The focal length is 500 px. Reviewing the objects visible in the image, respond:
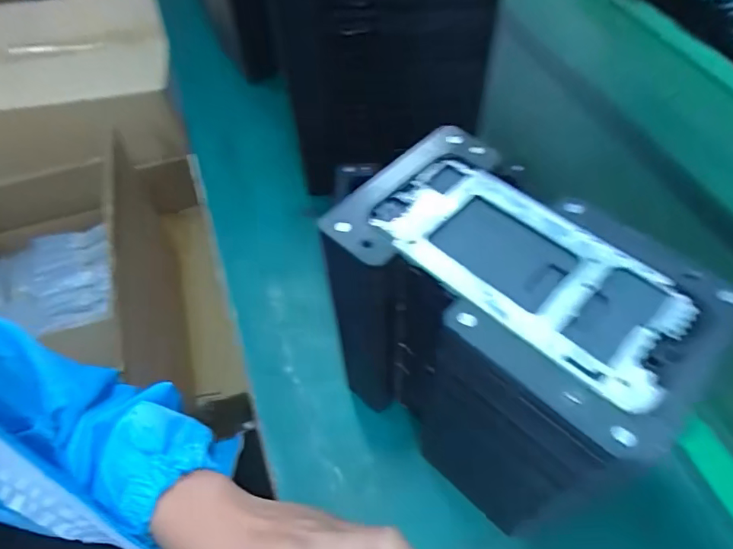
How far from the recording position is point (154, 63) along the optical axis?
828 millimetres

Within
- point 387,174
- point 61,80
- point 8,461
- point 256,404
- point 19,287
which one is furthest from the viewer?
point 61,80

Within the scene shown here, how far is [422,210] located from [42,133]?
641mm

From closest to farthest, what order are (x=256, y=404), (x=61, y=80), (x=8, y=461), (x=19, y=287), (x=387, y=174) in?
(x=8, y=461) → (x=387, y=174) → (x=256, y=404) → (x=19, y=287) → (x=61, y=80)

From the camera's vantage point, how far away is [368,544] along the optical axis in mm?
273

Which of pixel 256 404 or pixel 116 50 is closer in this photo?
pixel 256 404

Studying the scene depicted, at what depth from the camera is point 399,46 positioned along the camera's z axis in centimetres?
45.2

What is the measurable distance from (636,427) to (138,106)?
2.363 ft

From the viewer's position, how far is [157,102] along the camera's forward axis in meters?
0.730

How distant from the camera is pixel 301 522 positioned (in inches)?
11.91

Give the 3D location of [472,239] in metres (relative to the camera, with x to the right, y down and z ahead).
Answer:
(0.056, -0.019, 0.260)

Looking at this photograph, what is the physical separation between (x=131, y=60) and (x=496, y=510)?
86.6cm

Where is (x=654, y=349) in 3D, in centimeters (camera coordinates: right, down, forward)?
(12.8, 3.3, 21.6)

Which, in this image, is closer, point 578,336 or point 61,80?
point 578,336

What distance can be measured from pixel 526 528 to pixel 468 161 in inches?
10.54

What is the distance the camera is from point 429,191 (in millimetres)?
278

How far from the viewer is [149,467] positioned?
1.098ft

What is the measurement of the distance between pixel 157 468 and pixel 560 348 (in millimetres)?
272

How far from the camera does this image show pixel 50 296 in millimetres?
777

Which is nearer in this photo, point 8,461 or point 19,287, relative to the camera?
point 8,461

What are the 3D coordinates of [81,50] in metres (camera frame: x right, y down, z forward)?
(-0.482, -0.380, 0.855)

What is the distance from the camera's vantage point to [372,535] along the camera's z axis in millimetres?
276

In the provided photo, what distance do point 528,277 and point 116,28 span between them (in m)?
0.859
